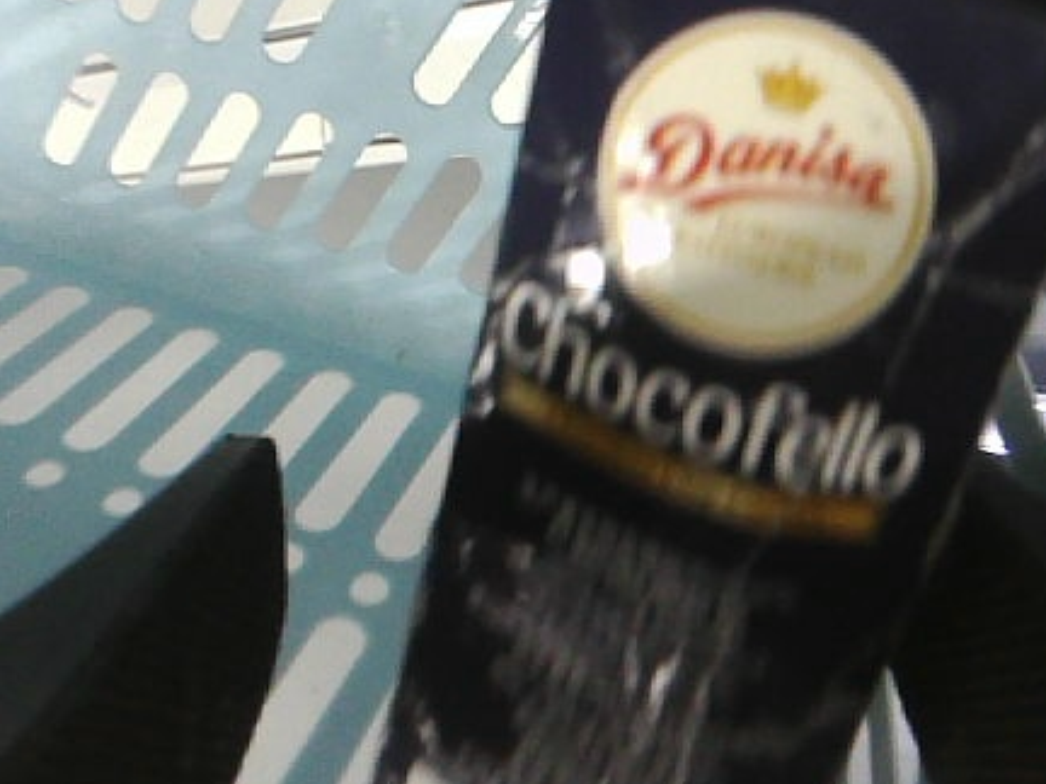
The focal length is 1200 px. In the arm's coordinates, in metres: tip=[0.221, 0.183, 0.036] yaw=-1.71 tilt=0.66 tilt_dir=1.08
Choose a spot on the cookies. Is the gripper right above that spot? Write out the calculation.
Cookies: pixel (761, 381)
Spot straight below the gripper: (580, 516)
Error right in the picture ≈ 0.028 m
Error up in the picture ≈ 0.023 m
Picture right, in the arm's axes = (cos(yaw), sin(yaw)) = (cos(-1.71), sin(-1.71)) = (-0.139, -0.990)
Picture up, in the arm's axes = (-sin(yaw), cos(yaw)) = (0.990, -0.139)
Move = error right * picture right + error up * picture up = 0.028 * (-0.139, -0.990) + 0.023 * (0.990, -0.139) = (0.019, -0.031) m
Target = tip + move = (0.221, 0.183) + (0.019, -0.031) = (0.240, 0.152) m
Length of the move = sqrt(0.019^2 + (-0.031)^2) = 0.036 m
Lined up (within 0.02 m)? 0.036 >= 0.02, so no
